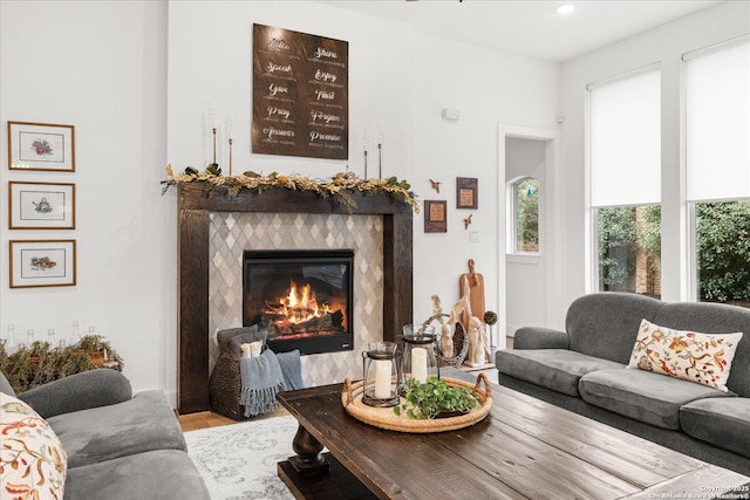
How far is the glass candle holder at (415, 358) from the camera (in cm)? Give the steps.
Endpoints: (417, 324), (420, 381)
Actual size ≈ 25.8 cm
Size in pixels = √((420 − 417)² + (381 − 324)²) = 57 px
Focal length ≈ 510 px
Distance = focal length × actual size / size in pixels = 510 × 25.8 / 57 = 230.8 cm
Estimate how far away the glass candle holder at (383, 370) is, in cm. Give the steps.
Endpoints: (381, 341), (380, 407)
Actual size ≈ 28.3 cm
Size in pixels = √((381 − 380)² + (407 − 341)²) = 66 px
Distance = focal length × actual size / size in pixels = 510 × 28.3 / 66 = 218.7 cm
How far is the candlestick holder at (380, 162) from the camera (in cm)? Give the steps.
Endpoints: (379, 142), (381, 178)
Actual size ≈ 30.9 cm
Size in pixels = √((381 − 379)² + (178 − 142)²) = 36 px
Distance = focal length × actual size / size in pixels = 510 × 30.9 / 36 = 437.8 cm
